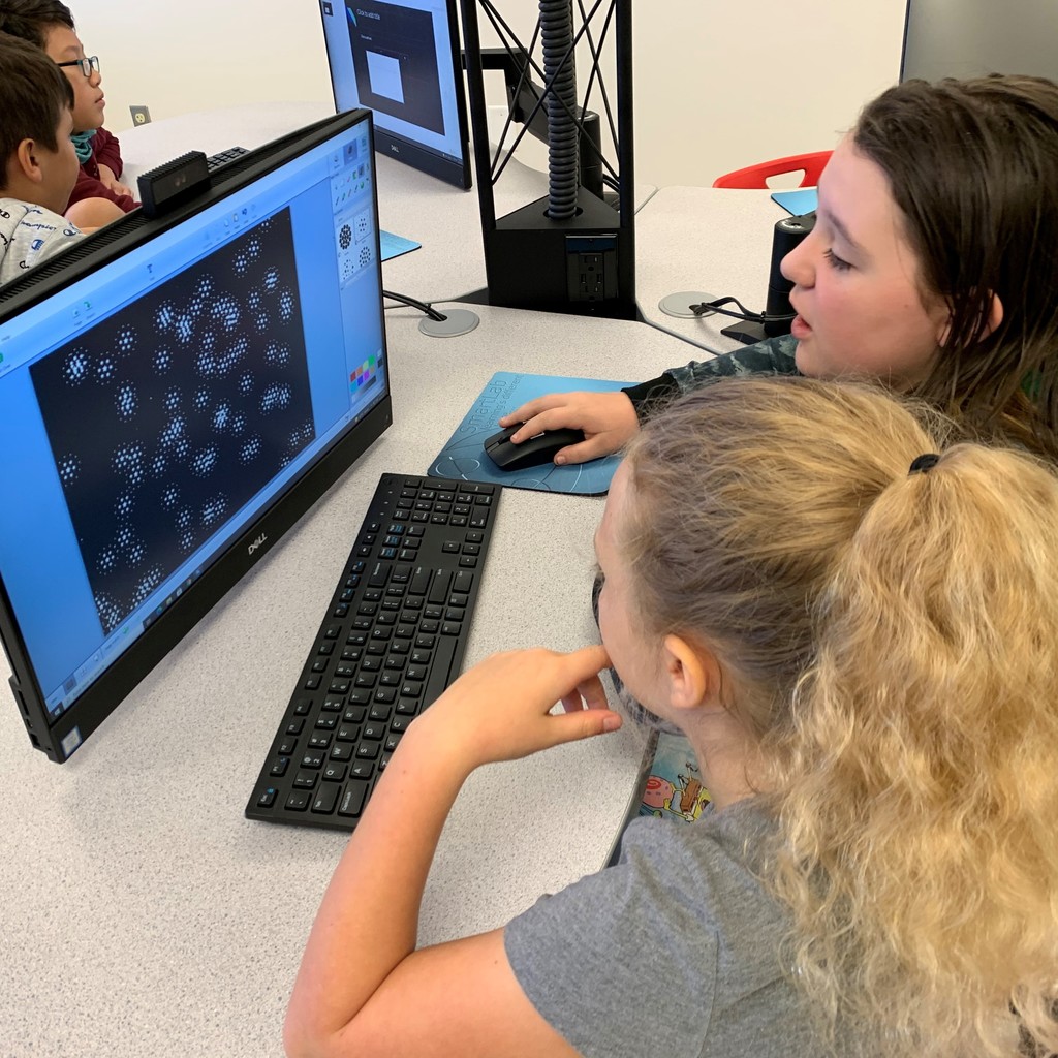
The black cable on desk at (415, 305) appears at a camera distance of 1978 mm.
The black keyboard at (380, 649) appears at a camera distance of 1390 mm.
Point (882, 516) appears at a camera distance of 1081 mm.
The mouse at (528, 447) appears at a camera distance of 1638 mm.
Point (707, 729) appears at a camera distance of 1197 mm.
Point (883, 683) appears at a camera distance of 1079 mm.
